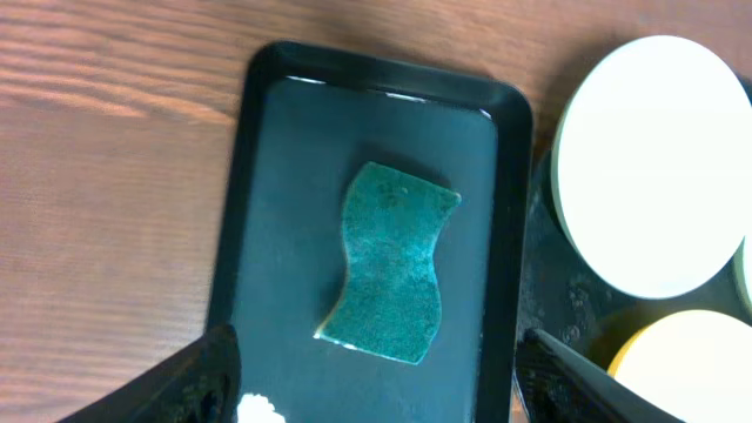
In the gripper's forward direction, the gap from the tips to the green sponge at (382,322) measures 11 cm.
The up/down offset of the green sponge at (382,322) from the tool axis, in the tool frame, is 10 cm down.
